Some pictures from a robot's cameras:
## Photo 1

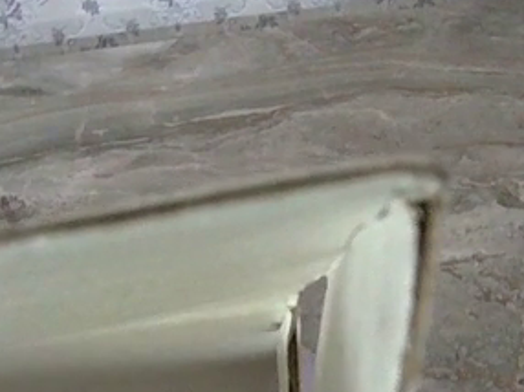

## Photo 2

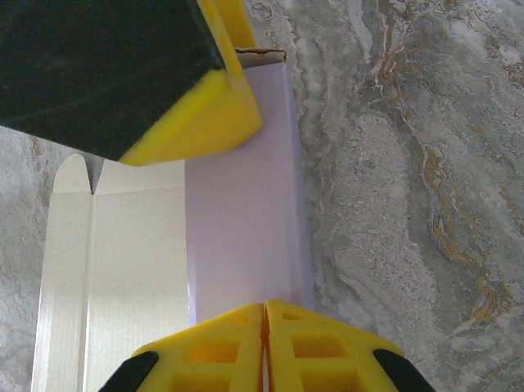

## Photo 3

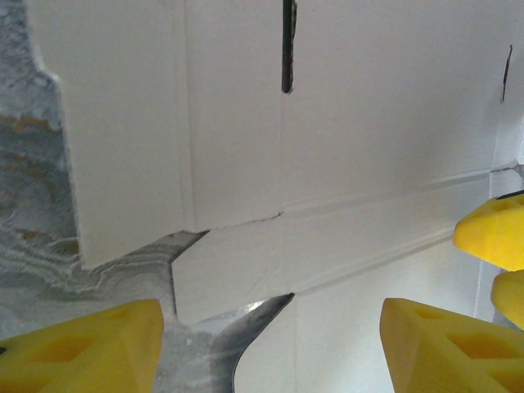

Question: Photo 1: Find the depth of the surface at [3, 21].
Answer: The camera is 19.9 inches from the surface at [3, 21].

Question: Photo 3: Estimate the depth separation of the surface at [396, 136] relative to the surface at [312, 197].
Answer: Around 1.1 inches, I think.

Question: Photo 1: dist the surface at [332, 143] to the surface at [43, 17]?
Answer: Approximately 10.1 inches.

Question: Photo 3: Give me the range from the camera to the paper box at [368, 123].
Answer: Roughly 6.5 inches.

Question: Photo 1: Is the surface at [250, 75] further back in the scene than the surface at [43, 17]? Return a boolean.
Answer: False

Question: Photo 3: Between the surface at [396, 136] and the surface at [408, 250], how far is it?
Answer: Approximately 2.9 inches.

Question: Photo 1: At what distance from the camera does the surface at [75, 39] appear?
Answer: 20.3 inches, roughly.

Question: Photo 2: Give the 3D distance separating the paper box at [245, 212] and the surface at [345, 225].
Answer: The distance is about 5.8 inches.

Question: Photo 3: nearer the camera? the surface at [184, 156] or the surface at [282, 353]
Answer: Closer: the surface at [184, 156]

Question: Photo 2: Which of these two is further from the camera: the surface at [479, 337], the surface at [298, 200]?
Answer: I think the surface at [479, 337].

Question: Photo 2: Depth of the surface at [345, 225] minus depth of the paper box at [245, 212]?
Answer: It's 5.2 inches farther away.

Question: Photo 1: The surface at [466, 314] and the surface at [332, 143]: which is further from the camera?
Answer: It's the surface at [332, 143].

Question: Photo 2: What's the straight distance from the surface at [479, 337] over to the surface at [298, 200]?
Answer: It comes to 7.4 inches.

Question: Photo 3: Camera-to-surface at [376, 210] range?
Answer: 7.0 inches, roughly.

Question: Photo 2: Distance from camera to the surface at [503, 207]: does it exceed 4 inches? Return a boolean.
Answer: True

